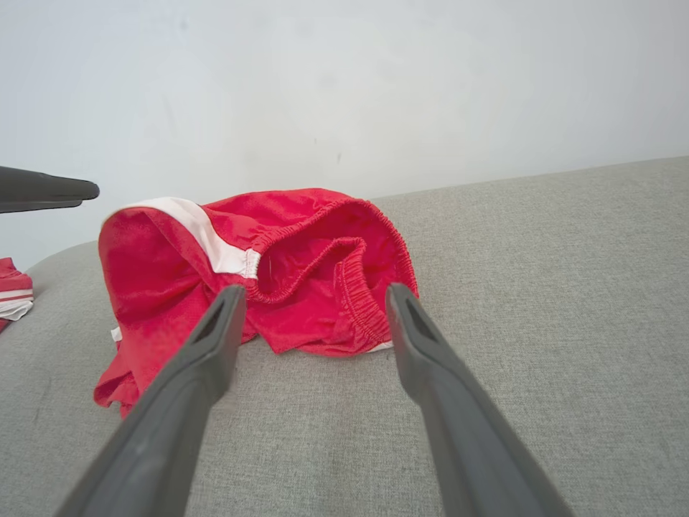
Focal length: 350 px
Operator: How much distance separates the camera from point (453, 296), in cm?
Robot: ~26 cm.
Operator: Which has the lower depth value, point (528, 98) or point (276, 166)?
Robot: Point (528, 98).
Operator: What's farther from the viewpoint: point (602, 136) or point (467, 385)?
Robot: Point (602, 136).
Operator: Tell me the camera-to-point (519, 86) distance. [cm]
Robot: ~49 cm.
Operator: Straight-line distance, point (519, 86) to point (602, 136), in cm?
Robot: ~15 cm.
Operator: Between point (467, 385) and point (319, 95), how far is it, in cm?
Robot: ~53 cm.
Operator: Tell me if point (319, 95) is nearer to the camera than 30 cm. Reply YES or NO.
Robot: NO.
